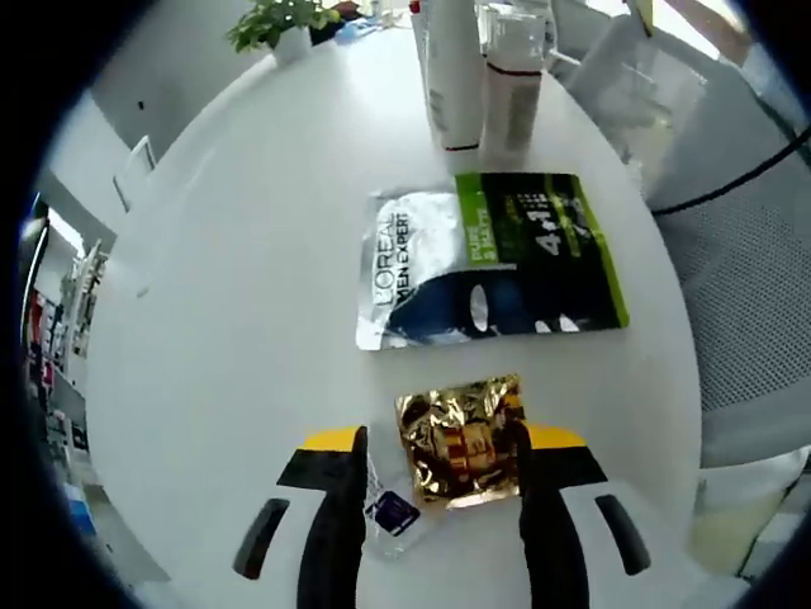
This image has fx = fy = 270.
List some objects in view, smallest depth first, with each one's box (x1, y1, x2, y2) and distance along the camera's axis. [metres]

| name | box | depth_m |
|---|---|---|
| gold foil packet | [395, 374, 525, 509] | 0.115 |
| silver and black packet | [356, 173, 629, 350] | 0.149 |

